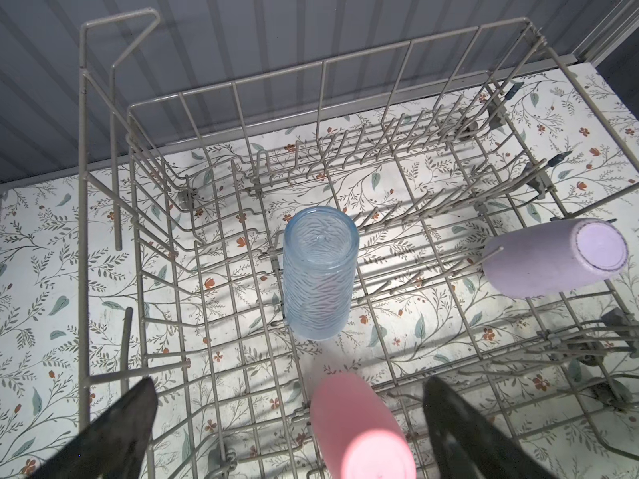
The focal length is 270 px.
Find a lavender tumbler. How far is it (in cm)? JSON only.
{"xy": [561, 255], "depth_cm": 25.7}
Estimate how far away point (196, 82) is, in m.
0.414
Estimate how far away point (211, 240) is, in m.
0.421
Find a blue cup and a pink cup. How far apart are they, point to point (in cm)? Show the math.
Blue cup: at (322, 238), depth ≈ 23.0 cm
Pink cup: at (356, 430), depth ≈ 21.3 cm
Gap in the image plane ≈ 14.5 cm
Depth gap = 23.0 - 21.3 = 1.7 cm
Straight-line distance = sqrt(gap in the image plane^2 + depth gap^2) = sqrt(14.5^2 + 1.7^2) = 14.6 cm
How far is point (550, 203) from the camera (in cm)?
42.6
